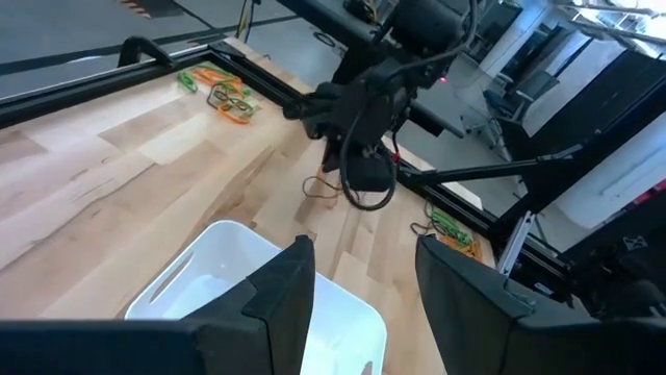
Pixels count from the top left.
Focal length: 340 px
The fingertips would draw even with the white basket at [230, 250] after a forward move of 7.8in.
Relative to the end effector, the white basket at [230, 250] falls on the left.
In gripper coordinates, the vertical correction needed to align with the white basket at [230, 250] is 4.5in down.
